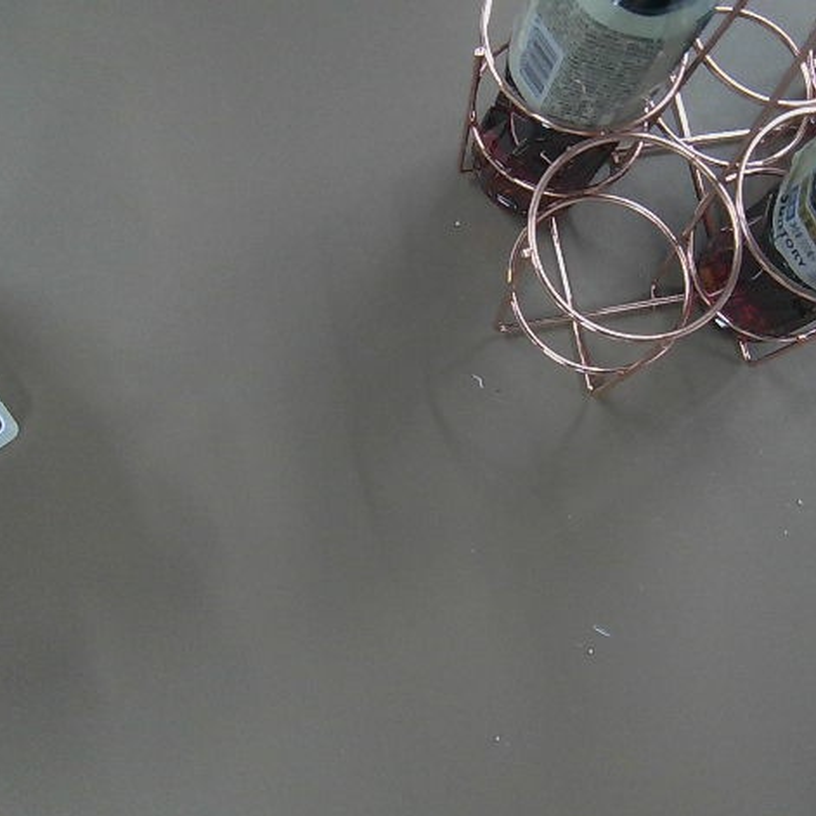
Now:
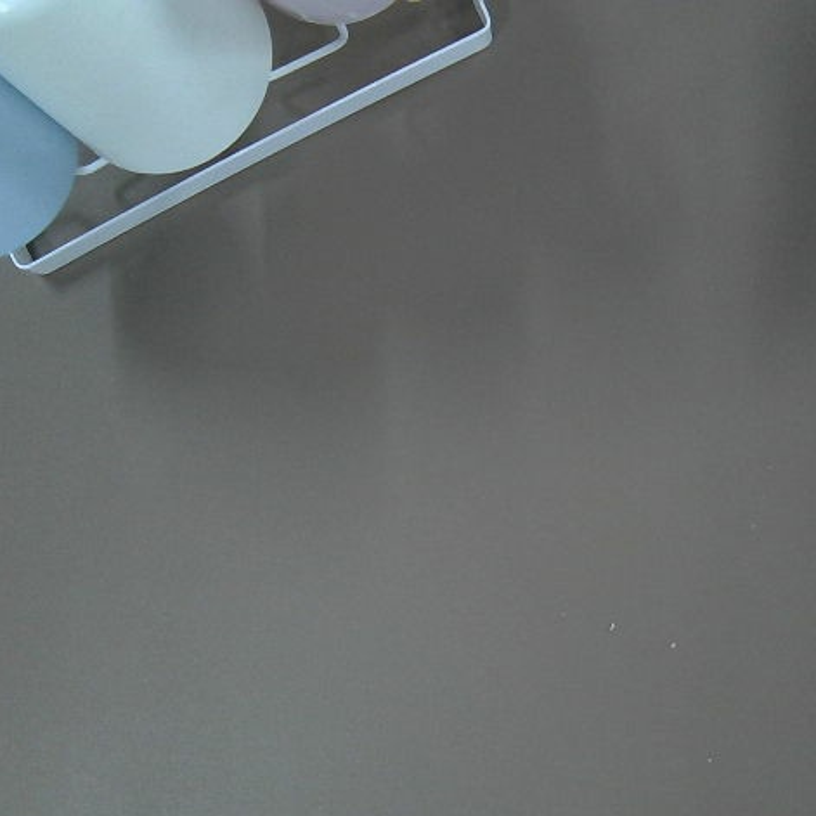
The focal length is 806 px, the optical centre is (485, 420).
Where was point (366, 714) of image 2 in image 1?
out of view
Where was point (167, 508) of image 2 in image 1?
out of view
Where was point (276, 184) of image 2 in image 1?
out of view
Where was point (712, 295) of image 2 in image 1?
[261, 607]
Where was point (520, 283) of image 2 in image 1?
[84, 637]
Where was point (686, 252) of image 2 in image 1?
[230, 574]
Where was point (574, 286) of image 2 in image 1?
[134, 629]
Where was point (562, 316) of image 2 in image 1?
[128, 658]
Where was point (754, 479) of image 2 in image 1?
[331, 762]
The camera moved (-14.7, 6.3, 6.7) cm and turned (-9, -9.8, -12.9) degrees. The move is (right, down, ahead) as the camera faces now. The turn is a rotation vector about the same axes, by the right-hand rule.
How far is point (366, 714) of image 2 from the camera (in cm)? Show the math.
Same point in image 1: out of view, so can't triangulate
Depth by eye ≈ 35.3 cm
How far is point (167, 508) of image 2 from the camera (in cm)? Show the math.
Same point in image 1: out of view, so can't triangulate
Depth by eye ≈ 35.6 cm
